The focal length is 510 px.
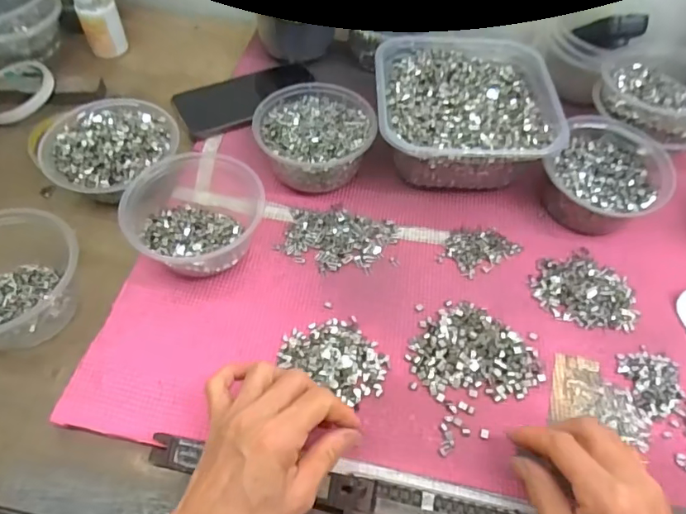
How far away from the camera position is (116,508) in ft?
1.150

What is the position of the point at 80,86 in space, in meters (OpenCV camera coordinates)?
(-0.293, -0.191, 0.571)

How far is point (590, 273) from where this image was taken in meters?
0.455

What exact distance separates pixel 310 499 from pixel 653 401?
0.900 feet

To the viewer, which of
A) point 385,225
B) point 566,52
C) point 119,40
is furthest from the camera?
point 119,40

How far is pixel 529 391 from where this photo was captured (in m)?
0.397

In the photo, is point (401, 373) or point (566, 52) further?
point (566, 52)

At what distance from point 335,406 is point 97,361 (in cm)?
19.7

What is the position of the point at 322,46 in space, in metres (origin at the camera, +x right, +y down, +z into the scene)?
(-0.024, -0.254, 0.616)

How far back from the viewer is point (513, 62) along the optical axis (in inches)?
21.17

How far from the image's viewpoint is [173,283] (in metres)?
0.442

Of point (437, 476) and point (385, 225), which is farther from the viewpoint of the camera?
point (385, 225)

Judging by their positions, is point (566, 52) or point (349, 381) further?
point (566, 52)

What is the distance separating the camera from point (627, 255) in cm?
48.0

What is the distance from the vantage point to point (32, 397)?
1.288 ft

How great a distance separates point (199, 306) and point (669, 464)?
37.8 cm

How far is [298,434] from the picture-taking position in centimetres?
30.2

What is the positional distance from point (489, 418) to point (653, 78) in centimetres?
38.0

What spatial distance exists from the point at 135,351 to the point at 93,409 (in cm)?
5.0

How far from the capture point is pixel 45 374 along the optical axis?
40.2cm

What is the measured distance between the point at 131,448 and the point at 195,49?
1.597ft

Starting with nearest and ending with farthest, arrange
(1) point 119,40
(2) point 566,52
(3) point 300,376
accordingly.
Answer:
(3) point 300,376, (2) point 566,52, (1) point 119,40

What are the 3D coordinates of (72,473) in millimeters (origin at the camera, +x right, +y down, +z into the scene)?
(-193, 154, 364)
